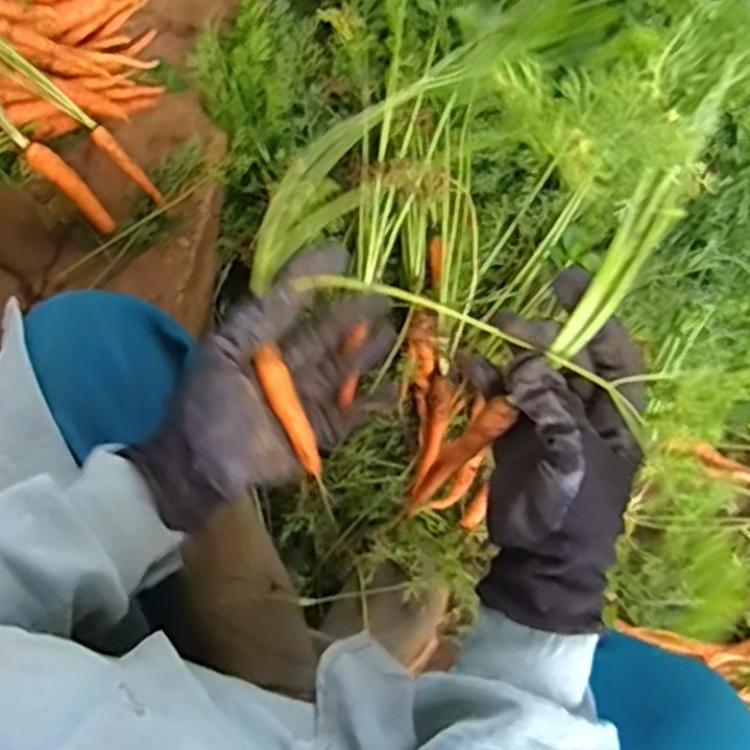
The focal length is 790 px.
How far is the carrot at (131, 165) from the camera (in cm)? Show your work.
Edge pixels: (93, 129), (163, 200)
Physical span ~ 8.3 cm
Span in the image = sqrt((163 - 93)**2 + (200 - 129)**2) = 100 px
Distance = focal length * physical span / span in the image = 790 * 8.3 / 100 = 65.6 cm
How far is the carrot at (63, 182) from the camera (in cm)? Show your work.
Edge pixels: (27, 145), (115, 227)
Physical span ~ 9.9 cm
Span in the image = sqrt((115 - 27)**2 + (227 - 145)**2) = 120 px
Distance = focal length * physical span / span in the image = 790 * 9.9 / 120 = 65.2 cm
